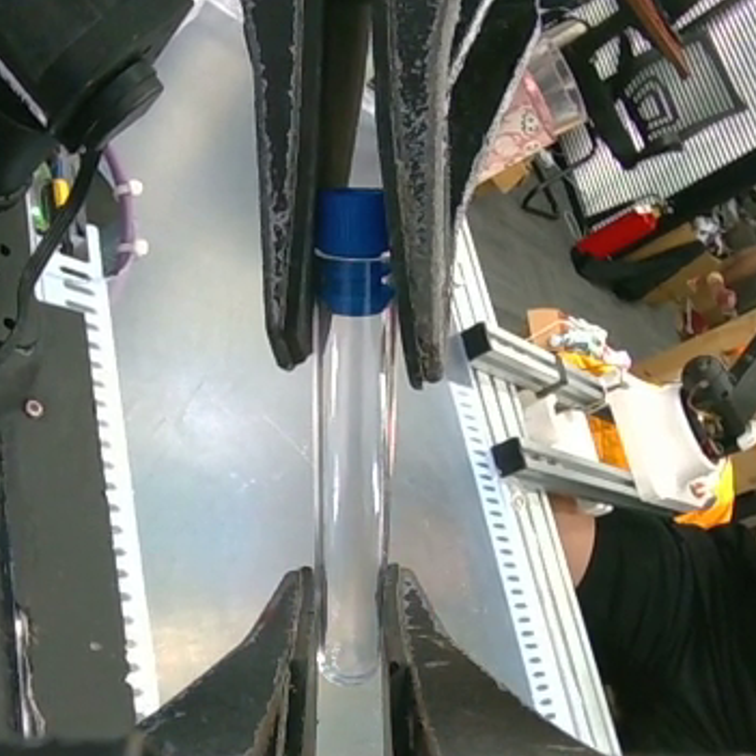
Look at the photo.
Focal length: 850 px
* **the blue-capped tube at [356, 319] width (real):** 1.1 centimetres
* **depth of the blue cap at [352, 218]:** 11.3 centimetres
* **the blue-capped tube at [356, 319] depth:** 11.8 centimetres
